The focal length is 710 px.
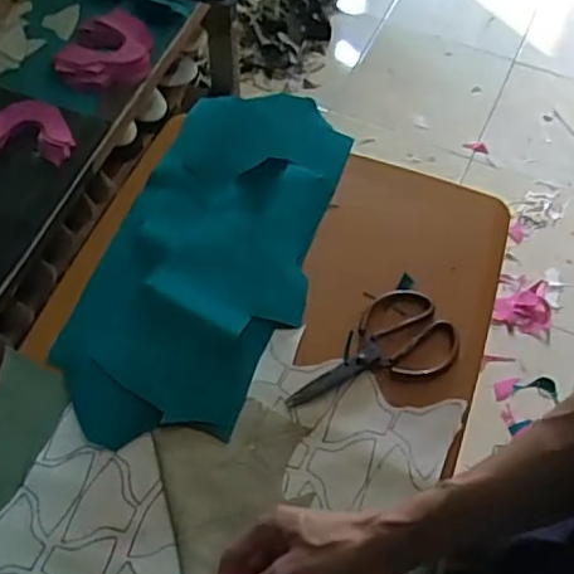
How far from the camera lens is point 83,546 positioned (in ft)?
2.184

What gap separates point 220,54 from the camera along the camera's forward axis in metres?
1.557

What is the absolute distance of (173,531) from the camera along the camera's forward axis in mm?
672

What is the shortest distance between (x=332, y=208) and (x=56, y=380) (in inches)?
15.10

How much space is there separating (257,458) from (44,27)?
911 mm

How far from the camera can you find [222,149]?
2.937ft

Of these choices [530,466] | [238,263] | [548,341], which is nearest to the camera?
[530,466]

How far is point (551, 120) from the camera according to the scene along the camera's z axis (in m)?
1.884

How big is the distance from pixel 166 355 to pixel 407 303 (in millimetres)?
274

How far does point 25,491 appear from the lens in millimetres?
699

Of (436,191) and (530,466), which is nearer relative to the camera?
(530,466)

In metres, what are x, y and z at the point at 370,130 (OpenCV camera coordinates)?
(0.215, -0.402, 1.853)

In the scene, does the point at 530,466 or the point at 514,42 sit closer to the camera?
the point at 530,466

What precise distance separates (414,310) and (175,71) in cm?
86.9

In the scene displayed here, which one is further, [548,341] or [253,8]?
[253,8]

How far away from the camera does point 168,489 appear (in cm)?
69.6

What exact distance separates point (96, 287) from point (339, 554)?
1.466ft

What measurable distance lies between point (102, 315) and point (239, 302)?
15.3cm

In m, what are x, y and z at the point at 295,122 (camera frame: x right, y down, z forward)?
(0.010, -0.213, 0.933)

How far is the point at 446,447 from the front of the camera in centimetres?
71.1

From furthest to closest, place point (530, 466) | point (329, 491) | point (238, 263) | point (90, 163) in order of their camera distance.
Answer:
1. point (90, 163)
2. point (238, 263)
3. point (329, 491)
4. point (530, 466)

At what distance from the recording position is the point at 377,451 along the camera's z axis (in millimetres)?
710

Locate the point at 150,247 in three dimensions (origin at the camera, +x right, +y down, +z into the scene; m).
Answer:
(-0.158, -0.045, 0.818)
